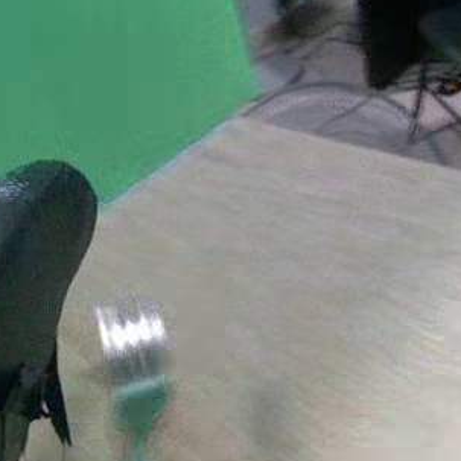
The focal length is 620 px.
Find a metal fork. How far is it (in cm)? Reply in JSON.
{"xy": [131, 326], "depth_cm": 32.9}
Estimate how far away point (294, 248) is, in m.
0.351
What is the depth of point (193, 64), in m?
0.450
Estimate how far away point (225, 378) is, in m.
0.286
